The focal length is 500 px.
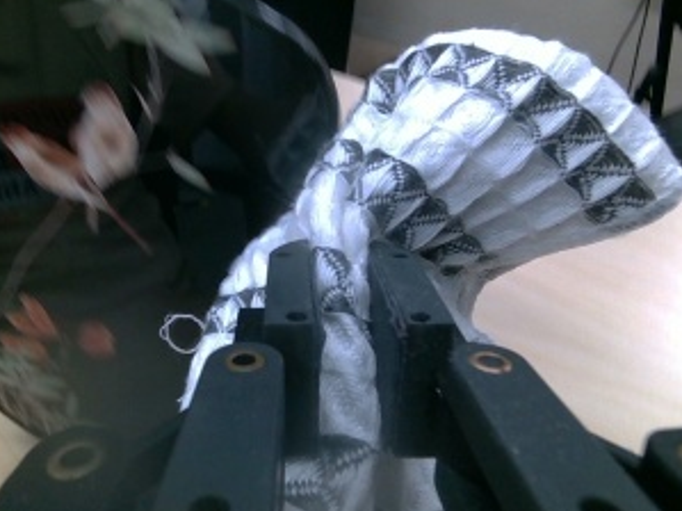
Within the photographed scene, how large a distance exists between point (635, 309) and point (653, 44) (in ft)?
4.074

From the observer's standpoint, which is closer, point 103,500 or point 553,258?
point 103,500

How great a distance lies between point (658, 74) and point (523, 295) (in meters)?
0.882

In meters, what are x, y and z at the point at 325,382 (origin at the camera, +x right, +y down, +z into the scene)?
(-0.003, 0.021, 0.084)

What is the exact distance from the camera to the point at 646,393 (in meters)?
0.296

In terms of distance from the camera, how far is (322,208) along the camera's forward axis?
0.103 meters

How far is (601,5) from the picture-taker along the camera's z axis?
133.3cm

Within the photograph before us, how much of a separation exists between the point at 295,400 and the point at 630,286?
34.9 centimetres

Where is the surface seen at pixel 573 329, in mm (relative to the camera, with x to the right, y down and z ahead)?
(146, 47, 328)

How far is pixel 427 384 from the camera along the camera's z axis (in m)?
0.079

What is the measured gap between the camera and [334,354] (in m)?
0.086

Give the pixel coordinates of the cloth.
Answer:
(496, 140)

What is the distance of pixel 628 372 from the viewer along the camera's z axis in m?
0.306

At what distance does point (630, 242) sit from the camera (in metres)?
0.393

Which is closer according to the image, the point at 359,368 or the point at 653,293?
the point at 359,368

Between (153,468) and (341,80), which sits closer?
(153,468)

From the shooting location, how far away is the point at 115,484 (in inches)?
2.00
